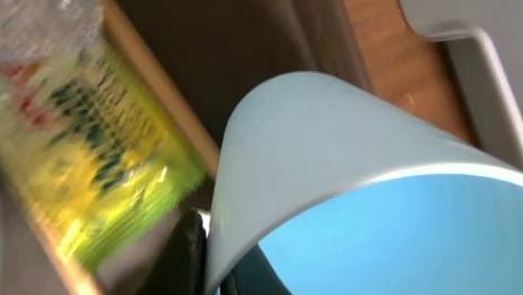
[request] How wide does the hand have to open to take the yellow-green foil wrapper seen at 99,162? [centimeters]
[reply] approx. 5.5 centimeters
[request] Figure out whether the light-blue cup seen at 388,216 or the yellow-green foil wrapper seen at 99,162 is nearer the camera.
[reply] the light-blue cup
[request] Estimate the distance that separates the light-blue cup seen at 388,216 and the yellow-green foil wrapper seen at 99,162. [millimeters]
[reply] approx. 95 millimeters
